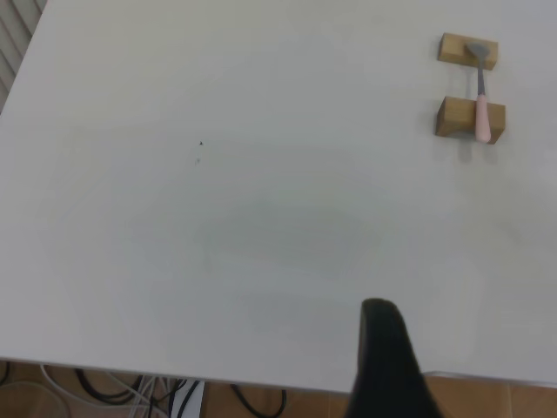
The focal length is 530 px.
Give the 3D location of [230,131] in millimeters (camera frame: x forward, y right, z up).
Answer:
(559, -57, 89)

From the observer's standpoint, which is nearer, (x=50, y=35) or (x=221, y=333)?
(x=221, y=333)

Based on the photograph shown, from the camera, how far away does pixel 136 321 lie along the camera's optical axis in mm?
473

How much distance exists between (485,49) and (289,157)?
25.2 centimetres

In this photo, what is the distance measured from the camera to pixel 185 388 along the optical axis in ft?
4.242

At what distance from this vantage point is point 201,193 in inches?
20.74

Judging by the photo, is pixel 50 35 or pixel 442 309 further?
pixel 50 35

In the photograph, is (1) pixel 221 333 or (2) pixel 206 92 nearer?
(1) pixel 221 333

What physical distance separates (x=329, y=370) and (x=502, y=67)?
388 mm

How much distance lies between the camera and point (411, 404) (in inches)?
3.26

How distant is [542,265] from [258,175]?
0.928ft

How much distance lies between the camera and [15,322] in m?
0.470

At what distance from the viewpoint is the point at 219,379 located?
45.4cm

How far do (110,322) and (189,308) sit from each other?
0.227 ft

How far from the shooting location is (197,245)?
1.653 ft

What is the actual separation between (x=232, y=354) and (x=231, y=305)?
0.143 feet

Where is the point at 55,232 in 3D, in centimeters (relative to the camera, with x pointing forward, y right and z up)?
(50.7, -21.6, -1.6)

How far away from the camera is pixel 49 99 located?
22.47 inches

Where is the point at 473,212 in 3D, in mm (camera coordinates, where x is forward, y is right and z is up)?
(523, 184, 3)

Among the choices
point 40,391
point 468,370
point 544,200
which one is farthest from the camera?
point 40,391

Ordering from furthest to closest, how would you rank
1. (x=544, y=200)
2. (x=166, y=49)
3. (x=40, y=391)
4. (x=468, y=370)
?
(x=40, y=391)
(x=166, y=49)
(x=544, y=200)
(x=468, y=370)

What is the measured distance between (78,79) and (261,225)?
0.865 ft

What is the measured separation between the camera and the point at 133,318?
0.474 m
